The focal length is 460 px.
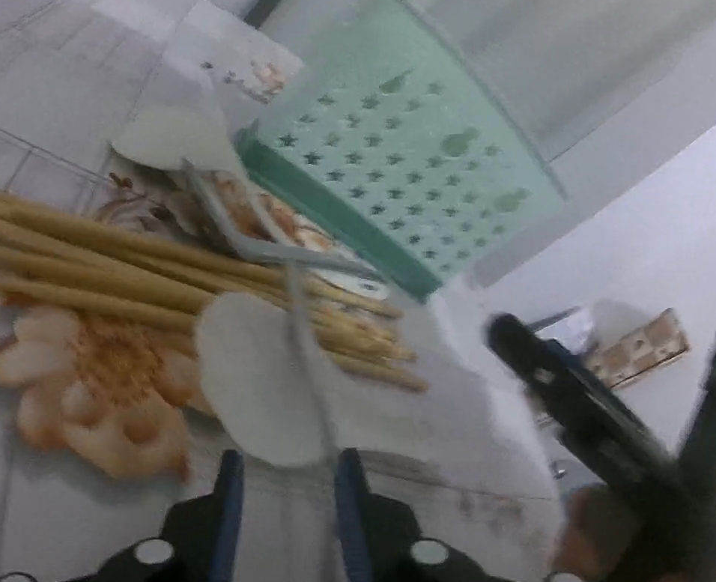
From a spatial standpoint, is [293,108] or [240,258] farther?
[293,108]

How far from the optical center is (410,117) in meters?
0.25

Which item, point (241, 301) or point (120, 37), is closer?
point (241, 301)

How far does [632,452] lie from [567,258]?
133.8 centimetres

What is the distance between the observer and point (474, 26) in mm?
1109

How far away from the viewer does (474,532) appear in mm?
240

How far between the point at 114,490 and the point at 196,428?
0.125 ft

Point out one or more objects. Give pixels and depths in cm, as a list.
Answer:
- chopsticks [104, 263]: 14.5 cm

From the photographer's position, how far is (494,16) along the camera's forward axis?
1.09 meters

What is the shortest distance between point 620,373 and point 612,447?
1.55 meters

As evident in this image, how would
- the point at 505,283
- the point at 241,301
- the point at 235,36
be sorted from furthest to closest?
the point at 505,283
the point at 235,36
the point at 241,301

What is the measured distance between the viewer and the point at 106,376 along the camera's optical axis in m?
0.12

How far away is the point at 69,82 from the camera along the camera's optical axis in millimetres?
191

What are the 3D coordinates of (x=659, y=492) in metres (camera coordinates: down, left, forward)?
(0.078, -0.134, 0.153)

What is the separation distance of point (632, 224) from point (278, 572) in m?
1.51

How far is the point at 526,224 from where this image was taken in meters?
0.31

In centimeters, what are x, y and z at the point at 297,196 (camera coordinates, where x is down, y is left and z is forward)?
(-5.8, 3.5, 27.6)

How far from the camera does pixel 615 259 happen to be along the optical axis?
1.40m
